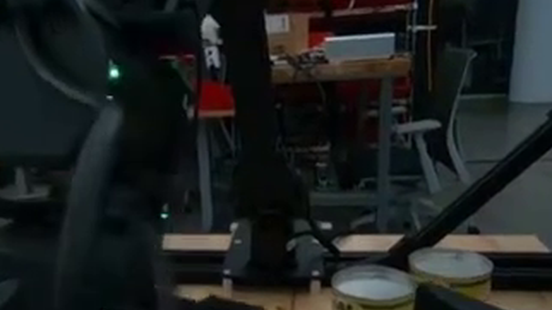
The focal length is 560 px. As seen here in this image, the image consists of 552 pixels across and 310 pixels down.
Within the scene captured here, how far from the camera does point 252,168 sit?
63.6 centimetres

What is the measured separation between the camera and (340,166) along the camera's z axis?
2.98m

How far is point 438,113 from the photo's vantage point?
2.99 meters

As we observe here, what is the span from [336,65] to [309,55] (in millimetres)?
166

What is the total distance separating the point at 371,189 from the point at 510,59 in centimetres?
278.7

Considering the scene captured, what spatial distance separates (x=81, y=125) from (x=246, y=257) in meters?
0.54

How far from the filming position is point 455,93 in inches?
115.96

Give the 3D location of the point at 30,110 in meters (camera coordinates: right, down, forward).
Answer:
(-0.092, -0.017, 0.200)

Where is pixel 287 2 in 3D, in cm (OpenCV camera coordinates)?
(4.9, -90.9, 350.6)

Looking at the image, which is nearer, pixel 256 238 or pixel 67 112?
pixel 67 112

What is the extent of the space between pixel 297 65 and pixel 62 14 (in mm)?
2289

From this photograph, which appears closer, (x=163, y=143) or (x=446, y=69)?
(x=163, y=143)

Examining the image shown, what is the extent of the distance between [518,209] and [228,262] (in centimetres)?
292.7

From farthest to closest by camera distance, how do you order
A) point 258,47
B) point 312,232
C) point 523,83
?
point 523,83 → point 312,232 → point 258,47

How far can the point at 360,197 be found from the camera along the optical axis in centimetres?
279.0

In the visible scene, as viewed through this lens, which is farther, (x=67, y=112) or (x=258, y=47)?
(x=258, y=47)

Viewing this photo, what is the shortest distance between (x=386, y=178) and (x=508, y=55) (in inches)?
116.84

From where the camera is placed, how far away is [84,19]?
0.20m

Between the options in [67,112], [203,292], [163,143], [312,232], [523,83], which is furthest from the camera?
[523,83]

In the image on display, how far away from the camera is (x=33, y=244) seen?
223 millimetres

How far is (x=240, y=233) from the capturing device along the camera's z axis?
0.78 metres

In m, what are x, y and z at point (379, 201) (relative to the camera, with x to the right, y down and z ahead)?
(0.470, 0.220, 2.680)

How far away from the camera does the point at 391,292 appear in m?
0.45
